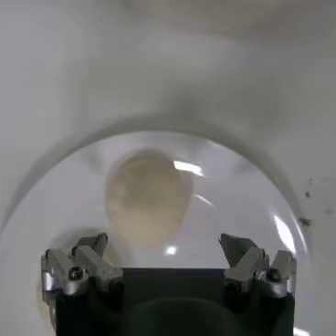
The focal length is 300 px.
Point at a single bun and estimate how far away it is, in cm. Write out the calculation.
Position in the image: (149, 197)
Endpoints: (126, 242), (165, 155)
Apparent size = √((165 − 126)² + (242 − 155)²) = 95 px
Physical size ≈ 9.7 cm
Depth = focal length × physical size ÷ apparent size = 300 × 9.7 ÷ 95 = 30.6 cm
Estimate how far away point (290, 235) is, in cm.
30.5
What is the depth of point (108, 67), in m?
0.312
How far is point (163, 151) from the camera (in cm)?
29.3
